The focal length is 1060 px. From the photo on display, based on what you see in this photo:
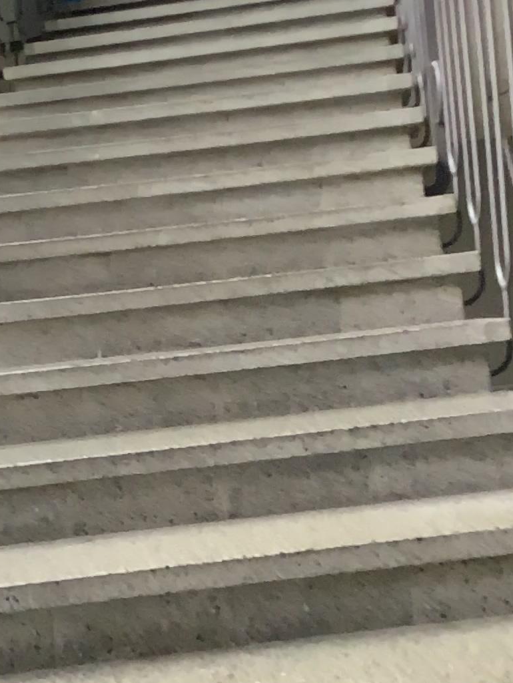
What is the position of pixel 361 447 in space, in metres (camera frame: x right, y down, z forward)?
(0.20, 0.21, 2.05)

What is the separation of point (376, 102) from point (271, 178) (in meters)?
0.63

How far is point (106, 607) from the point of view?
1733 mm

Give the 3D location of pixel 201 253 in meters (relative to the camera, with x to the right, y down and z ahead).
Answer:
(-0.15, -0.24, 2.91)

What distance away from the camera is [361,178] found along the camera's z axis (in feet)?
10.4

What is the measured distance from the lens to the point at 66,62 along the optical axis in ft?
15.0

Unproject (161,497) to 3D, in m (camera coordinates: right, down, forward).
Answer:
(-0.19, 0.30, 2.05)

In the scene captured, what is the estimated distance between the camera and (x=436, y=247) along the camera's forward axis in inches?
111

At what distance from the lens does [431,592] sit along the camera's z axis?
5.75 ft

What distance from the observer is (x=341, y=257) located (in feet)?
9.25

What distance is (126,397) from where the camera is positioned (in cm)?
237

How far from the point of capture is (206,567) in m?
1.74

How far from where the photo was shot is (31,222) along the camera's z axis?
10.3 feet
